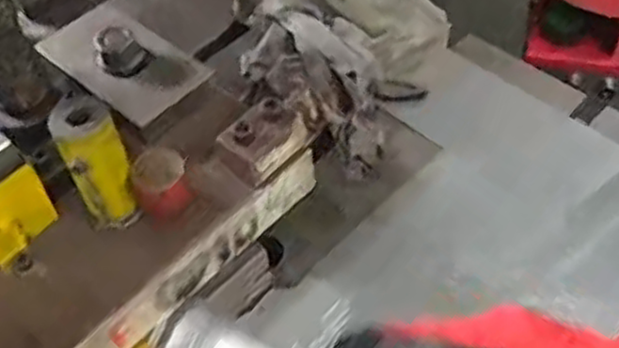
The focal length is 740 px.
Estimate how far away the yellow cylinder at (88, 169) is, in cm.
53.2
